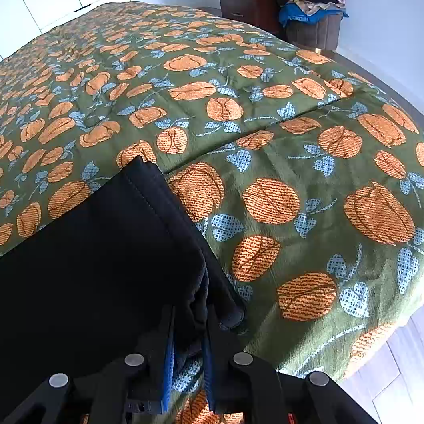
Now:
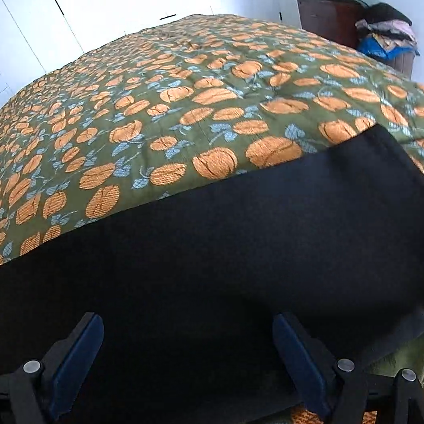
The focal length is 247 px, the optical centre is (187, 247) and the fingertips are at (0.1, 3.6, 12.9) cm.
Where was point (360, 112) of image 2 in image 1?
[170, 121]
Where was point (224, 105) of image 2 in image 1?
[54, 144]
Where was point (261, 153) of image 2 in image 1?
[57, 204]
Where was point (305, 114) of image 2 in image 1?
[111, 141]
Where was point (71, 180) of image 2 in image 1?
out of view
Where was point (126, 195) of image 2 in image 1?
out of view
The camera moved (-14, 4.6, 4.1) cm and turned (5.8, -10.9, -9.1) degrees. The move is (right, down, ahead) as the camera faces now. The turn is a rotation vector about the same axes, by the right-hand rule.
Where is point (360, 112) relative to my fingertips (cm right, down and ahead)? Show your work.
Match in image 1: (170, 121)
Lens distortion: too large to triangulate
Depth ≈ 18.4 cm
Right of the camera ≈ 18.4 cm
Down from the camera ≈ -14.4 cm
From the fingertips = (right, down, depth) - fingertips = (18.4, -14.4, 18.4) - (0.1, 3.6, 12.9) = (18.3, -18.0, 5.5) cm
Between the fingers? no
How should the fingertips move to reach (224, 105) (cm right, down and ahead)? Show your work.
Match in image 1: (54, 144)
Lens distortion: too large to triangulate
Depth ≈ 25.9 cm
Right of the camera ≈ 4.5 cm
Down from the camera ≈ -17.2 cm
From the fingertips = (right, down, depth) - fingertips = (4.5, -17.2, 25.9) - (0.1, 3.6, 12.9) = (4.4, -20.8, 13.0) cm
Between the fingers? no
